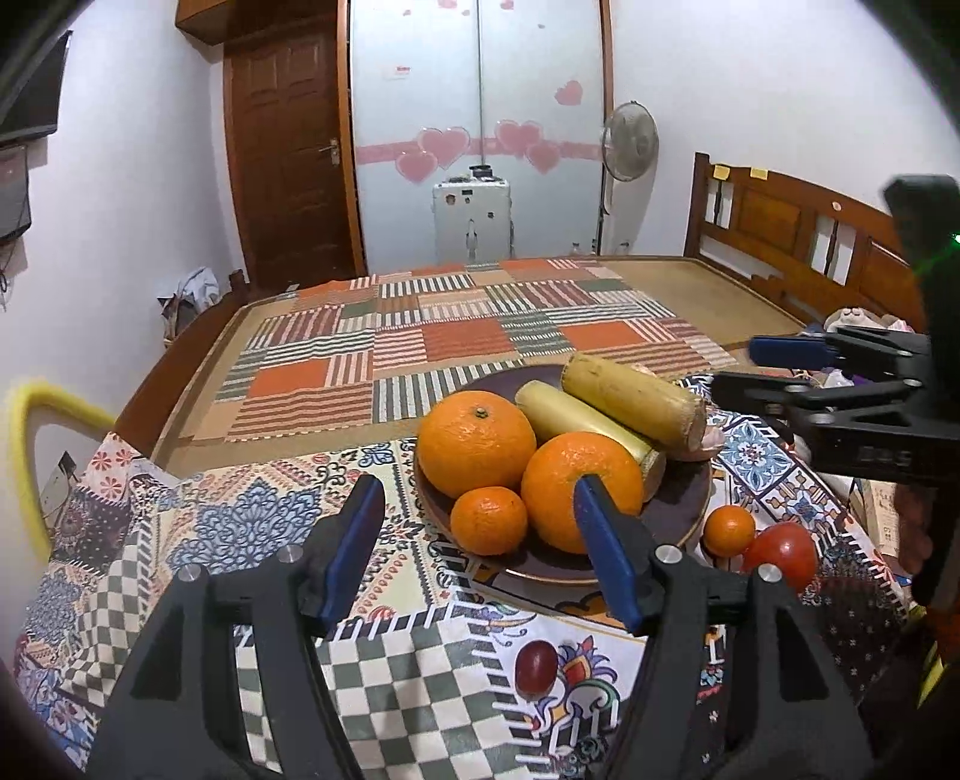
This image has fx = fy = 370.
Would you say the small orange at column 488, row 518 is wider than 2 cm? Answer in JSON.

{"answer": true}

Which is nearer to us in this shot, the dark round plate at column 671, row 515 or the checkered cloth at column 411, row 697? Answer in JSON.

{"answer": "checkered cloth"}

